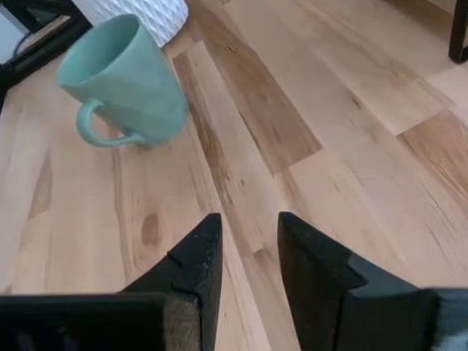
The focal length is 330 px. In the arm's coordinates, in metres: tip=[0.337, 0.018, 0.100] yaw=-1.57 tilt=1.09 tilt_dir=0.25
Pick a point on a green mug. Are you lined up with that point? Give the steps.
Green mug: pixel (115, 74)
Going straight down, the gripper lands at: (323, 311)
Gap right in the image ≈ -0.107 m
Gap up in the image ≈ 0.163 m
Image right, in the arm's axes = (cos(yaw), sin(yaw)) = (cos(-1.57), sin(-1.57)) = (0.001, -1.000)
Image up, in the arm's axes = (-sin(yaw), cos(yaw)) = (1.000, 0.001)
Move = gap right × image right + gap up × image up = -0.107 × (0.001, -1.000) + 0.163 × (1.000, 0.001) = (0.163, 0.107) m
Target = tip + move = (0.337, 0.018) + (0.163, 0.107) = (0.500, 0.125) m
Distance to move = √(0.163² + 0.107²) = 0.195 m
Lined up (within 0.02 m)? 0.195 ≥ 0.02, so no
